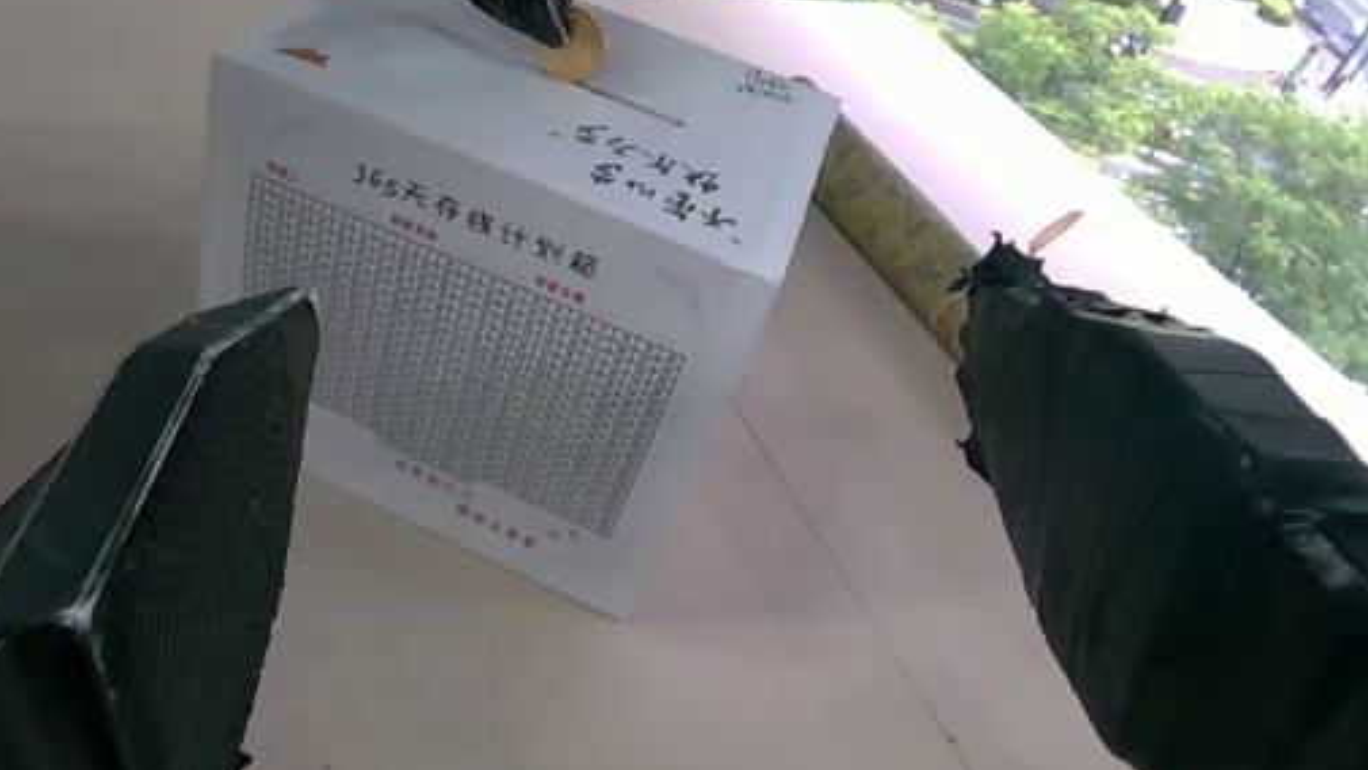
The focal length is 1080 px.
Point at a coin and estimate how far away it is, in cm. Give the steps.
Location: (581, 58)
Edges: (558, 78), (597, 22)
Apparent span = √((597 - 558)² + (78 - 22)²) = 68 px
Real span ≈ 2.1 cm
Depth = focal length × real span / apparent span = 1080 × 2.1 / 68 = 33.4 cm
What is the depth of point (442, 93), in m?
0.302
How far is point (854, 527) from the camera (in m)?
0.395
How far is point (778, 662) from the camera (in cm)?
34.3
